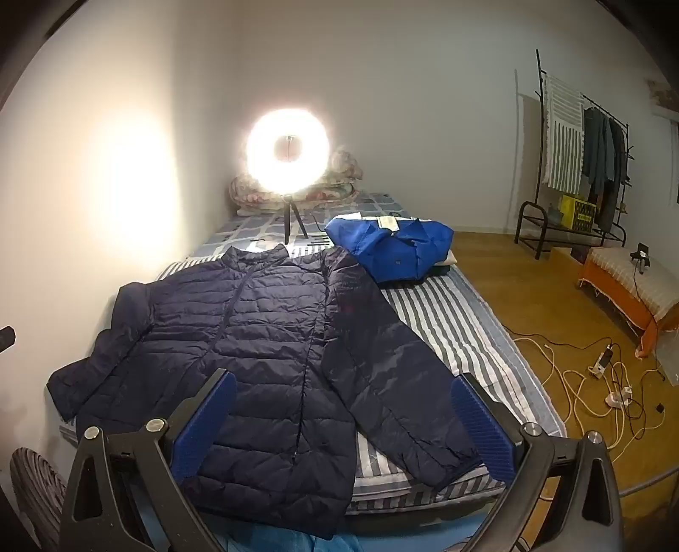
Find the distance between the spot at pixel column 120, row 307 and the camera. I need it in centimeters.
51.4 cm
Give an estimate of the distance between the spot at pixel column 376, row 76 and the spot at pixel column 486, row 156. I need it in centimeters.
102.3 cm
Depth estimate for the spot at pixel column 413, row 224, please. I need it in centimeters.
63.9 cm
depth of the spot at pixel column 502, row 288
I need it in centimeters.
114.1 cm
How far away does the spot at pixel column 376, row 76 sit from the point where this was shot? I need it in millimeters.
1303 mm
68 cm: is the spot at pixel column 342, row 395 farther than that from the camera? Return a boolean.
False
